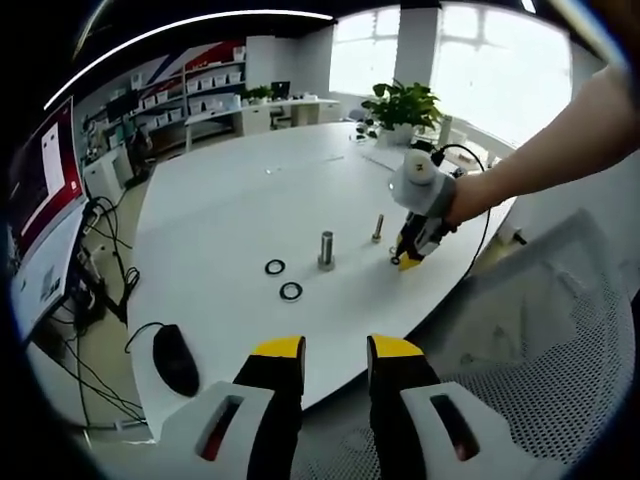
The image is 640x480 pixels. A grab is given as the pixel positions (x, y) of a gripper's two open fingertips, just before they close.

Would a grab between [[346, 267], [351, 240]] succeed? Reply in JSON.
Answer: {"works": false, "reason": "misses"}

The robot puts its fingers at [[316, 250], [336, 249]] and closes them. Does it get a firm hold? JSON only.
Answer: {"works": true}

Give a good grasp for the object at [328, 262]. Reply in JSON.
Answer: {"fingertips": [[315, 247], [338, 249]]}

